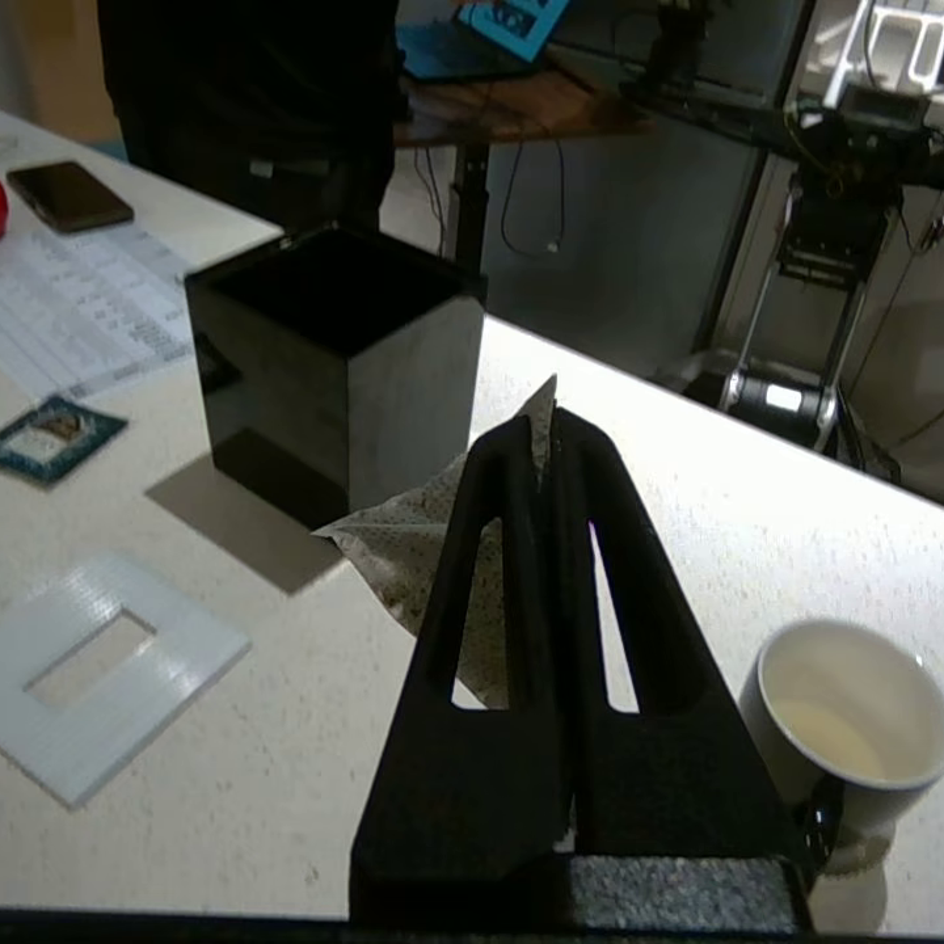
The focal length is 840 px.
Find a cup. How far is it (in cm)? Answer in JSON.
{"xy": [856, 721], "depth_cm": 40.4}
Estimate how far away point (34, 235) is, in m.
0.85
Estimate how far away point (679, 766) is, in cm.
7.6
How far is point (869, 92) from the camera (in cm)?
112.9
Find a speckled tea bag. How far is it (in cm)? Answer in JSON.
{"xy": [403, 551], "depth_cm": 13.2}
